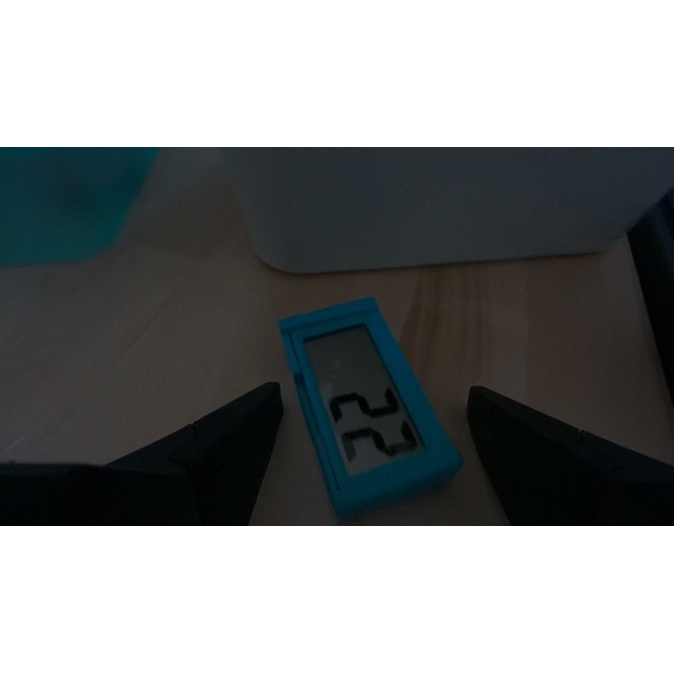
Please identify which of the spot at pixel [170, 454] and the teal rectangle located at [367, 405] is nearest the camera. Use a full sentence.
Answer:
In this photo, of the spot at pixel [170, 454] and the teal rectangle located at [367, 405], the one closer to the camera is the spot at pixel [170, 454].
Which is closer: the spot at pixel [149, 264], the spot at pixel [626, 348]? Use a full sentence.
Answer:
Of the spot at pixel [149, 264] and the spot at pixel [626, 348], the one in front from the camera's view is the spot at pixel [626, 348].
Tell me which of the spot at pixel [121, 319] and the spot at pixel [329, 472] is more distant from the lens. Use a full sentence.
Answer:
Comparing how far the spot at pixel [121, 319] and the spot at pixel [329, 472] are from the camera, the farther is the spot at pixel [121, 319].
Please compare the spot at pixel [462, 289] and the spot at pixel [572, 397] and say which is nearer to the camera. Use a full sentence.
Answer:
Of the spot at pixel [462, 289] and the spot at pixel [572, 397], the camera is closer to the spot at pixel [572, 397].
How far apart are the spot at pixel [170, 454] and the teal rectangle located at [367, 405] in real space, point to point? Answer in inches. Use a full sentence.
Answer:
The real-world distance between the spot at pixel [170, 454] and the teal rectangle located at [367, 405] is approximately 2.1 inches.
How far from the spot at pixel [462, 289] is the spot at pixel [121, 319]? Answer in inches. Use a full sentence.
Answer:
The actual distance between the spot at pixel [121, 319] and the spot at pixel [462, 289] is close to 5.5 inches.
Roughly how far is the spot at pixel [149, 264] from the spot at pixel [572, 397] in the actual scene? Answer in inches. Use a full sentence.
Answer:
The vector from the spot at pixel [149, 264] to the spot at pixel [572, 397] has a length of 7.0 inches.
